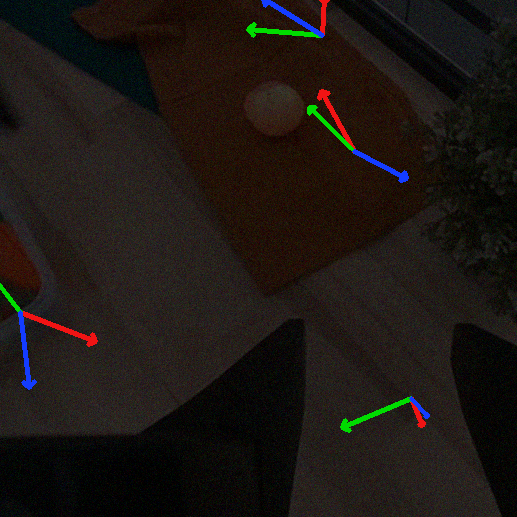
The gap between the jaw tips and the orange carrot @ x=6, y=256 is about 385 mm.
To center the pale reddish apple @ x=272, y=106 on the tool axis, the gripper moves 63 mm to the left and 39 mm up.
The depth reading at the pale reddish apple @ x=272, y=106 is 429 mm.
